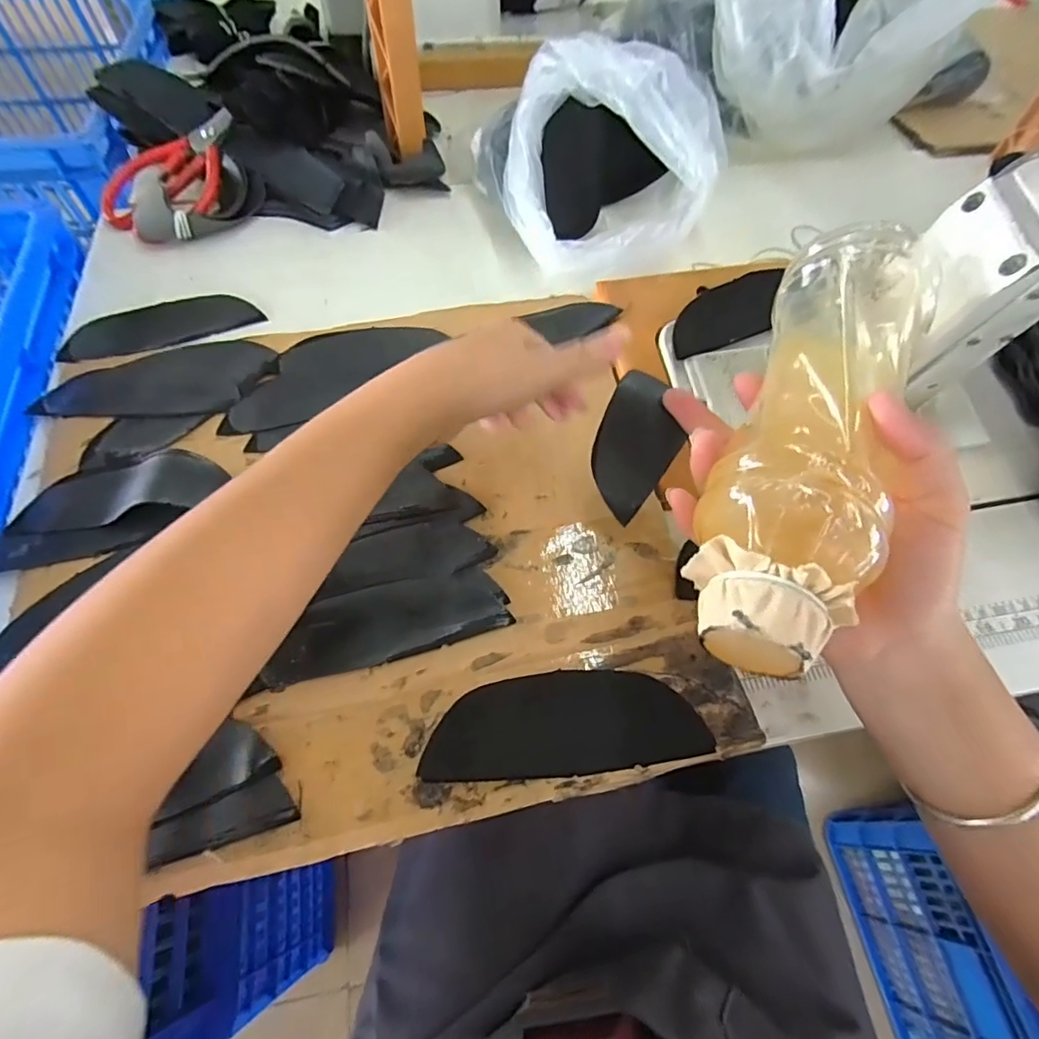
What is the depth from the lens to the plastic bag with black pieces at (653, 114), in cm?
43.7
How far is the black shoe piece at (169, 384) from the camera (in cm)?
38.6
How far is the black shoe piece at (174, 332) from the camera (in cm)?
42.6
